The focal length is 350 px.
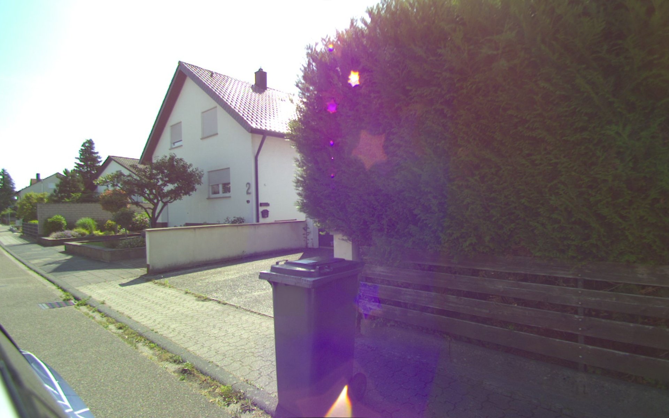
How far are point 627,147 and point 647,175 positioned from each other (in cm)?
22

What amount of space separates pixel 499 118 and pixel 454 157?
1.57ft

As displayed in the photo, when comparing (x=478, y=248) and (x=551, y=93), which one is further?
(x=478, y=248)

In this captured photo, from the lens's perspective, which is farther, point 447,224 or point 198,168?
point 198,168

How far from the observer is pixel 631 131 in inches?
92.1

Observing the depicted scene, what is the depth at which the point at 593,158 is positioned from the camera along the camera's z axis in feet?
8.07

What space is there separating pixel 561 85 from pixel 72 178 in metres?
46.7

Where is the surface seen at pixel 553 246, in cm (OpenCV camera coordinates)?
(169, 28, 262)

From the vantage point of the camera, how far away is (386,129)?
3.45 metres

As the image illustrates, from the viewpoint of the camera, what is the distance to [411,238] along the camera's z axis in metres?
3.40

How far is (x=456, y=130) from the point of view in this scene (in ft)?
9.76

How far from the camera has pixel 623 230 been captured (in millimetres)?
2359

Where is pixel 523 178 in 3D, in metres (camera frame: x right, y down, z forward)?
(1.53, -0.23, 2.74)

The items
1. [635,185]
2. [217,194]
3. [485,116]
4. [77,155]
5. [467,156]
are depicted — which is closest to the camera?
[635,185]

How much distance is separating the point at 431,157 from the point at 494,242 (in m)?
0.90

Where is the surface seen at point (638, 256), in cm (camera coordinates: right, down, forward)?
(207, 32, 233)

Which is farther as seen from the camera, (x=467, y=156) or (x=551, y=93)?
(x=467, y=156)

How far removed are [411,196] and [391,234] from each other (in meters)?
0.44

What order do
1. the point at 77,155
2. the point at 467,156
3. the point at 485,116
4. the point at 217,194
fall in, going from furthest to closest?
the point at 77,155 → the point at 217,194 → the point at 467,156 → the point at 485,116

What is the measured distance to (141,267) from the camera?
9125 millimetres

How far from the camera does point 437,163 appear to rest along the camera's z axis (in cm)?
322

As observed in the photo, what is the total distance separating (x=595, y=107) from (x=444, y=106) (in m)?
1.01

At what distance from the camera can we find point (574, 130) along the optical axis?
2.49 meters
